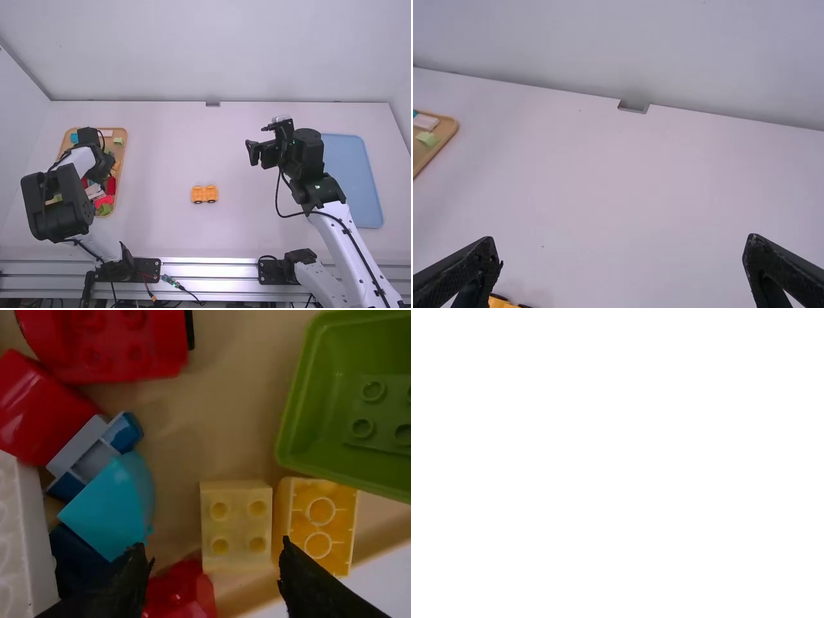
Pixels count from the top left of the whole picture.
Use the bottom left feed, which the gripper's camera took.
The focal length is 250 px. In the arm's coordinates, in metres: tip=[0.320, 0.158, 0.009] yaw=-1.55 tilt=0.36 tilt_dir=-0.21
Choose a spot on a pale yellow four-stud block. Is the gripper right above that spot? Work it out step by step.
Pale yellow four-stud block: at (236, 525)
Spot straight below the gripper: (208, 538)
Offset right in the image ≈ 0.012 m
Offset up in the image ≈ 0.006 m
Image right, in the arm's axes = (cos(yaw), sin(yaw)) = (cos(-1.55), sin(-1.55)) = (0.021, -1.000)
Image up, in the arm's axes = (-sin(yaw), cos(yaw)) = (1.000, 0.021)
Move = offset right × image right + offset up × image up = 0.012 × (0.021, -1.000) + 0.006 × (1.000, 0.021) = (0.006, -0.012) m
Target = tip + move = (0.320, 0.158) + (0.006, -0.012) = (0.326, 0.146) m
Length of the move = √(0.006² + (-0.012)²) = 0.013 m
Lined up (within 0.02 m)? 0.013 < 0.02, so yes
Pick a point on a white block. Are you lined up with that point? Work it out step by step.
White block: at (22, 534)
Spot straight below the gripper: (208, 538)
Offset right in the image ≈ -0.067 m
Offset up in the image ≈ 0.012 m
Image right, in the arm's axes = (cos(yaw), sin(yaw)) = (cos(-1.55), sin(-1.55)) = (0.021, -1.000)
Image up, in the arm's axes = (-sin(yaw), cos(yaw)) = (1.000, 0.021)
Move = offset right × image right + offset up × image up = -0.067 × (0.021, -1.000) + 0.012 × (1.000, 0.021) = (0.011, 0.067) m
Target = tip + move = (0.320, 0.158) + (0.011, 0.067) = (0.331, 0.225) m
Length of the move = √(0.011² + 0.067²) = 0.068 m
Lined up (within 0.02 m)? 0.068 ≥ 0.02, so no
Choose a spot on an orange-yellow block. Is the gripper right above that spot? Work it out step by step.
Orange-yellow block: at (319, 525)
Spot straight below the gripper: (208, 538)
Offset right in the image ≈ 0.051 m
Offset up in the image ≈ 0.006 m
Image right, in the arm's axes = (cos(yaw), sin(yaw)) = (cos(-1.55), sin(-1.55)) = (0.021, -1.000)
Image up, in the arm's axes = (-sin(yaw), cos(yaw)) = (1.000, 0.021)
Move = offset right × image right + offset up × image up = 0.051 × (0.021, -1.000) + 0.006 × (1.000, 0.021) = (0.007, -0.051) m
Target = tip + move = (0.320, 0.158) + (0.007, -0.051) = (0.327, 0.107) m
Length of the move = √(0.007² + (-0.051)²) = 0.051 m
Lined up (within 0.02 m)? 0.051 ≥ 0.02, so no
